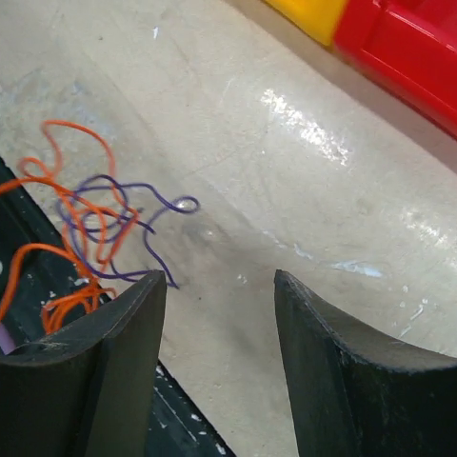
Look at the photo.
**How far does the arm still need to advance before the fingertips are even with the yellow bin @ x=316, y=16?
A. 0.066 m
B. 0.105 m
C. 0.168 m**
B.

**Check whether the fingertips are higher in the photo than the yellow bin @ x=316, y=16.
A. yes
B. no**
B.

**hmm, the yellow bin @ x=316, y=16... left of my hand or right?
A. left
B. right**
B.

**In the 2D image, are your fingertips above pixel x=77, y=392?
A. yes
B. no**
A.

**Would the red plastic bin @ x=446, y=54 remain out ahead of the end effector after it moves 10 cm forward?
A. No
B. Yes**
A.

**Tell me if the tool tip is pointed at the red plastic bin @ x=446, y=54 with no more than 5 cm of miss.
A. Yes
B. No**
B.

